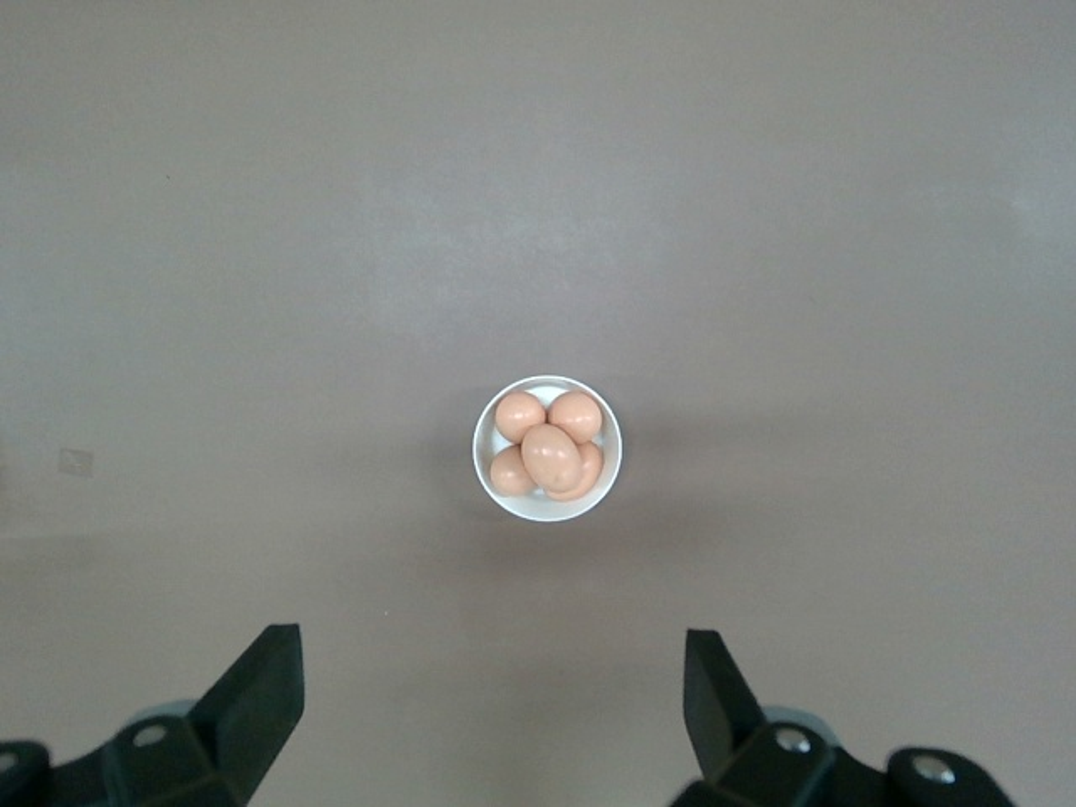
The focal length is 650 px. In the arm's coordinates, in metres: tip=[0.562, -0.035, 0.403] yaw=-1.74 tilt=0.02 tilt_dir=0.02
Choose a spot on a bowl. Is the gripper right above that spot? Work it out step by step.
Bowl: at (535, 505)
Spot straight below the gripper: (525, 440)
Error right in the picture: about 0.007 m
Error up in the picture: about -0.058 m
Picture right, in the arm's axes = (cos(yaw), sin(yaw)) = (cos(-1.74), sin(-1.74)) = (-0.168, -0.986)
Picture up, in the arm's axes = (-sin(yaw), cos(yaw)) = (0.986, -0.168)
Move = error right * picture right + error up * picture up = 0.007 * (-0.168, -0.986) + (-0.058) * (0.986, -0.168) = (-0.058, 0.003) m
New position = tip + move = (0.562, -0.035) + (-0.058, 0.003) = (0.504, -0.032) m
Length of the move = sqrt((-0.058)^2 + 0.003^2) = 0.058 m
Lined up (within 0.02 m)? 0.058 >= 0.02, so no
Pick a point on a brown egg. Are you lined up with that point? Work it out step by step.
Brown egg: at (550, 454)
Spot straight below the gripper: (525, 440)
Error right in the picture: about 0.019 m
Error up in the picture: about -0.009 m
Picture right, in the arm's axes = (cos(yaw), sin(yaw)) = (cos(-1.74), sin(-1.74)) = (-0.168, -0.986)
Picture up, in the arm's axes = (-sin(yaw), cos(yaw)) = (0.986, -0.168)
Move = error right * picture right + error up * picture up = 0.019 * (-0.168, -0.986) + (-0.009) * (0.986, -0.168) = (-0.012, -0.017) m
New position = tip + move = (0.562, -0.035) + (-0.012, -0.017) = (0.550, -0.052) m
Length of the move = sqrt((-0.012)^2 + (-0.017)^2) = 0.021 m
Lined up (within 0.02 m)? 0.021 >= 0.02, so no
